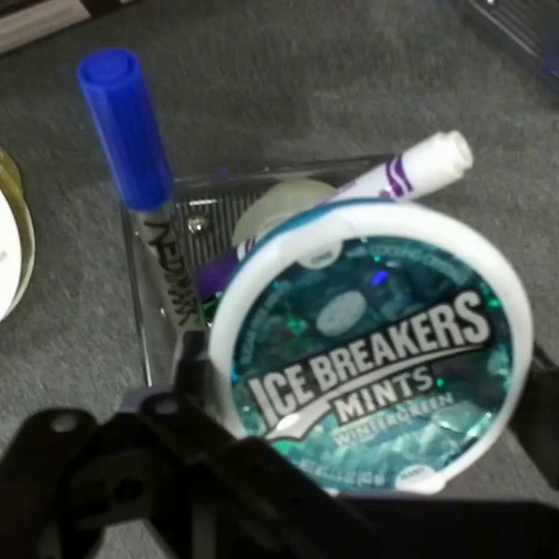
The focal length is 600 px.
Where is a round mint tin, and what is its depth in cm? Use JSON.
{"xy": [371, 335], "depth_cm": 14.0}
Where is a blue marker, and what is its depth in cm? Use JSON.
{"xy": [111, 80], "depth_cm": 14.2}
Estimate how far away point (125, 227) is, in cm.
27.3
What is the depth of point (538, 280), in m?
0.296
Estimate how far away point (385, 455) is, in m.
0.151
